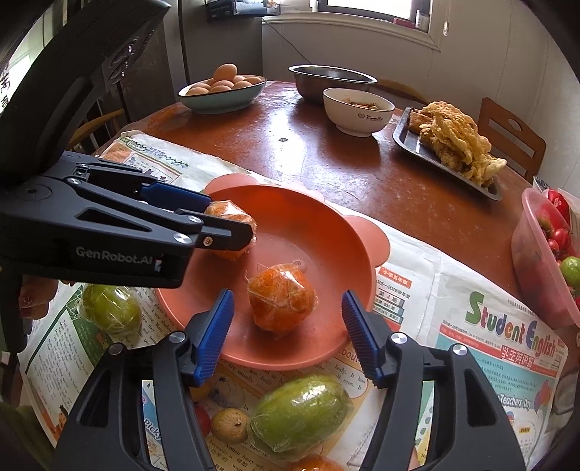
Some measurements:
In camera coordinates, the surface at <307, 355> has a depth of 4.2 inches.
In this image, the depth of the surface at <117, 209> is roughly 2.8 inches.
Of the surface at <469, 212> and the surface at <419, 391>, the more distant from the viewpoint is the surface at <469, 212>.
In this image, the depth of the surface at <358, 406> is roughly 4.1 inches.
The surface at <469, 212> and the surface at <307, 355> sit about 10.6 inches from each other.
